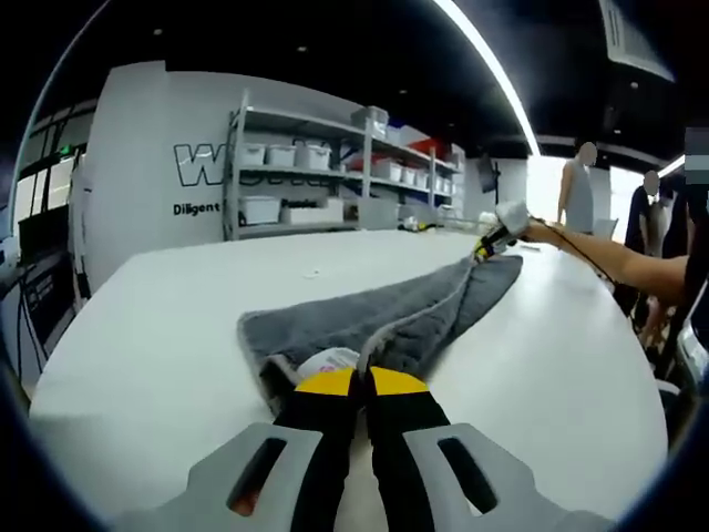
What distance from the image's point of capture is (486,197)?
5196 mm

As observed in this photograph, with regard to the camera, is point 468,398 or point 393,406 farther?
point 468,398

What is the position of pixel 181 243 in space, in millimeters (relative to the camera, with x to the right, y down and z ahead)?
(-1865, -230, 1929)

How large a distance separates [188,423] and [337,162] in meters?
3.328

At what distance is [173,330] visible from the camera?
0.664 ft

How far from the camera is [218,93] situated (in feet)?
5.726

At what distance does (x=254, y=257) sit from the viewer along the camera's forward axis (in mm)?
588

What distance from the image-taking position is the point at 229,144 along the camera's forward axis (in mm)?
1995

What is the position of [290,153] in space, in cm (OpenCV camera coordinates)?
(-69.7, -112.4, 211.1)

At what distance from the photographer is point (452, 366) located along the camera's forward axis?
0.187 meters

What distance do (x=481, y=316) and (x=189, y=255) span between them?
0.773 m

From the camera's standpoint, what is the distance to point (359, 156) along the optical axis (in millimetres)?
3211

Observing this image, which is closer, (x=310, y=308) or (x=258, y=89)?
(x=310, y=308)

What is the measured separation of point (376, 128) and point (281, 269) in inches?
112.56

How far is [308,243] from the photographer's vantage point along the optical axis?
2.777 ft

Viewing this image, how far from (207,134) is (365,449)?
2812 mm

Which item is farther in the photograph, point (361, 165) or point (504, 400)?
point (361, 165)
